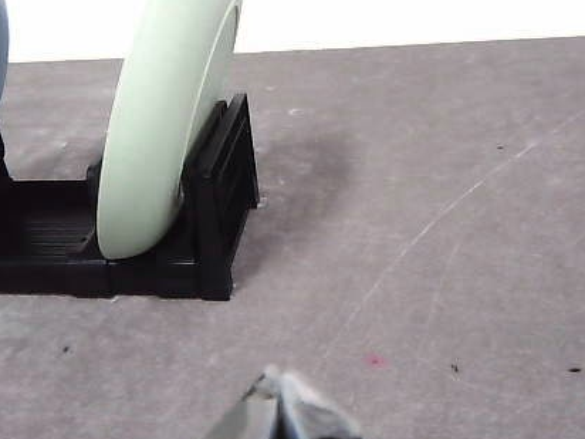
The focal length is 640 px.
If I'm looking through this camera, how far away is the surface at 33,378? Report lengths in inches. Number only. Answer: 12
Is the surface at 176,432 or the surface at 26,174 the nearer one? Answer: surface at 176,432
Compute the depth of the surface at 323,247 in camera coordinates. Report lengths in inches. Number only. Answer: 16
Determine the distance from the surface at 33,378 to the surface at 323,247. Report lengths in inches. Number only. Answer: 7
